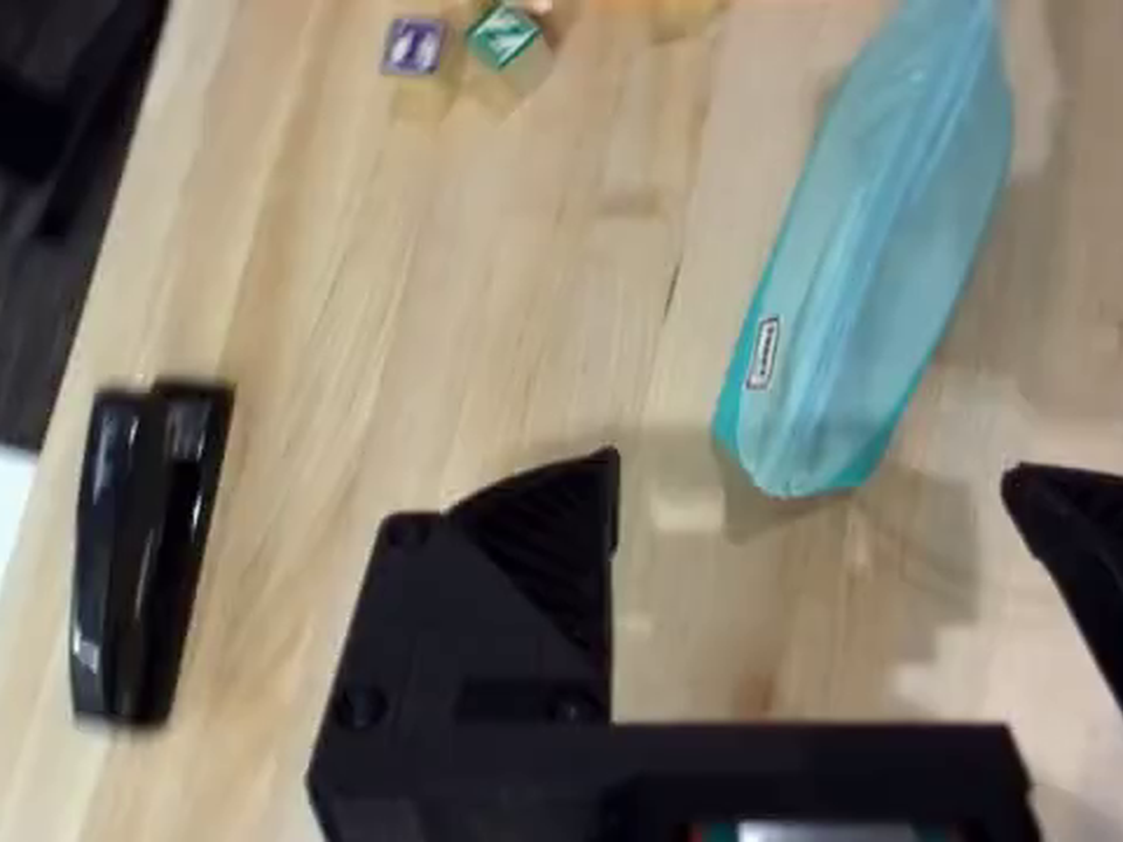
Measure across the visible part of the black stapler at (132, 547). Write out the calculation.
Actual size ≈ 5.8 cm
Edges: (79, 539), (201, 559)
Size in the image = √((201 - 79)² + (559 - 539)²) = 124 px
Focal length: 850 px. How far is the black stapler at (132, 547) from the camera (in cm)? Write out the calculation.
Distance from the camera = focal length × actual size / size in the image = 850 × 5.8 / 124 = 39.8 cm
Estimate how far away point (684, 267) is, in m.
0.427
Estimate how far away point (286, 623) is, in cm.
43.3
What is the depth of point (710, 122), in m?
0.434
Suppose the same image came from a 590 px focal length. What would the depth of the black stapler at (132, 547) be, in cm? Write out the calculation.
Distance from the camera = focal length × actual size / size in the image = 590 × 5.8 / 124 = 27.6 cm
